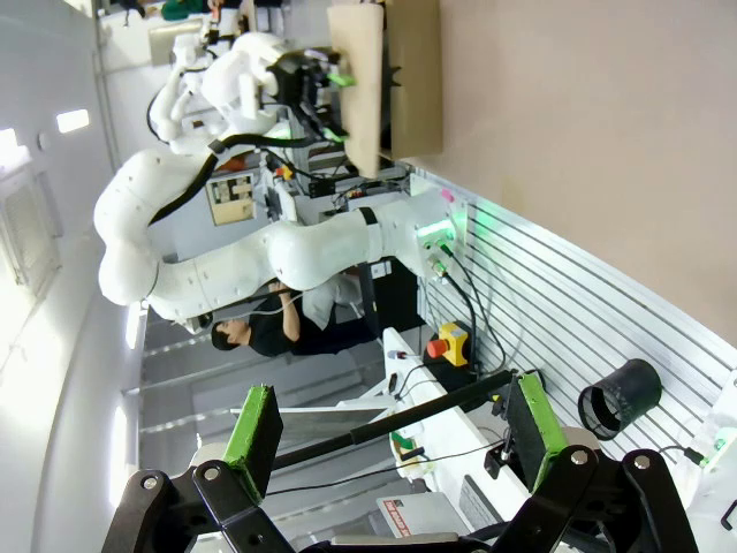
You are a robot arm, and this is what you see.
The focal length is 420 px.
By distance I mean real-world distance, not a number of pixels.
d(the spot at pixel <175, 401>, the spot at pixel <68, 52>) - 401 cm
nearer to lens (the spot at pixel <405, 377> / the spot at pixel <68, 52>) - the spot at pixel <405, 377>
front-most of the spot at pixel <299, 160>, the spot at pixel <86, 400> - the spot at pixel <299, 160>
Euclidean the spot at pixel <299, 160>–the spot at pixel <473, 500> - 187 cm
